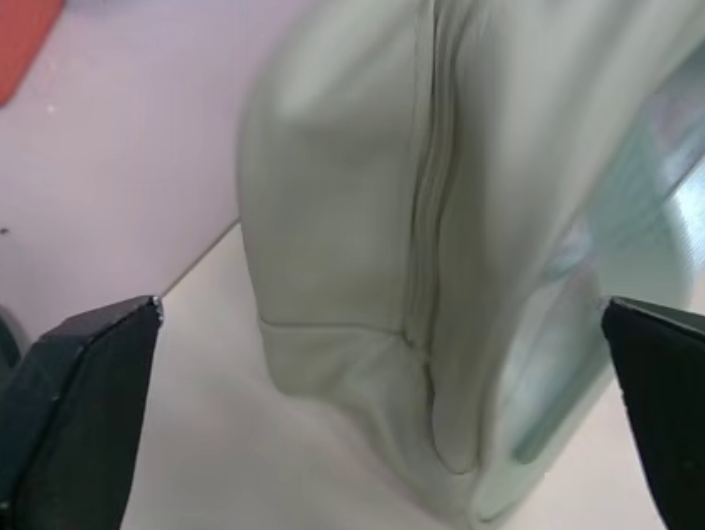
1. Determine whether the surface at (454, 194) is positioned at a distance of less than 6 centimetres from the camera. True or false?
False
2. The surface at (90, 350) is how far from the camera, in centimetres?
Maybe 7.6 centimetres.
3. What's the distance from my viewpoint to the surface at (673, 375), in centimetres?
8.7 centimetres or so.
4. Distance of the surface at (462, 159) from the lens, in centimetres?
The surface at (462, 159) sits about 12.4 centimetres away.
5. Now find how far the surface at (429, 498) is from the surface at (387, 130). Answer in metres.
approx 0.147 metres
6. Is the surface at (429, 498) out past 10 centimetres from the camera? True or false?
True
